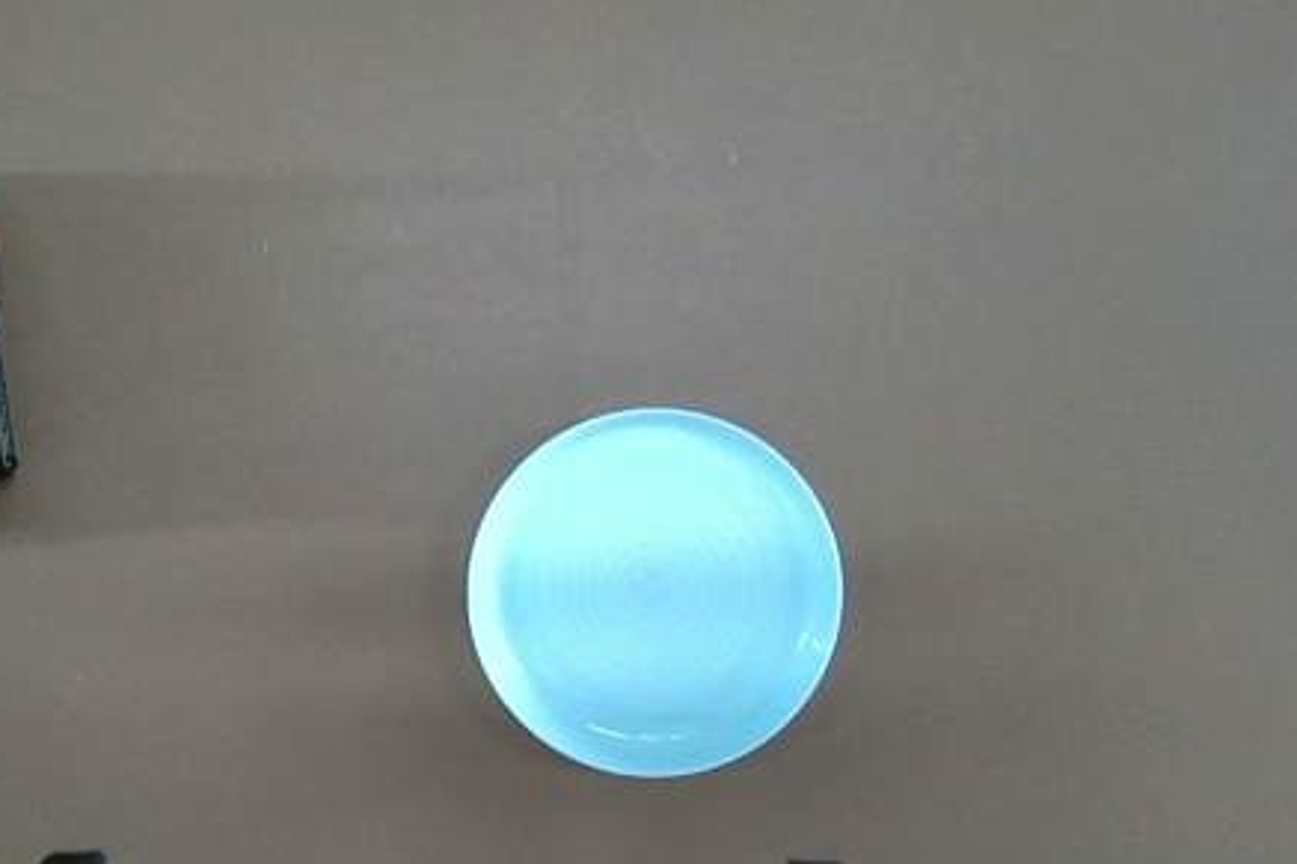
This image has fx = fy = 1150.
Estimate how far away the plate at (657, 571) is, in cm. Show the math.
Physical size ≈ 18.5 cm
Edge pixels: (524, 460), (786, 723)
Size in pixels = sqrt((786 - 524)^2 + (723 - 460)^2) = 371 px
Distance = focal length * physical size / size in pixels = 1150 * 18.5 / 371 = 57.3 cm
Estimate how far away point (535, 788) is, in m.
0.60
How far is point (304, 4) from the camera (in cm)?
56.6
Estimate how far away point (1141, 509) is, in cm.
56.9
